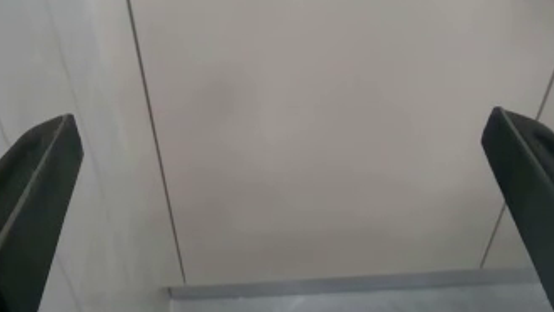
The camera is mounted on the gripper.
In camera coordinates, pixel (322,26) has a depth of 22 inches.
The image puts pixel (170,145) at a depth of 26 inches.
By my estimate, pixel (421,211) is 30 inches from the camera.
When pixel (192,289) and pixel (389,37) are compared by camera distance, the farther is pixel (192,289).
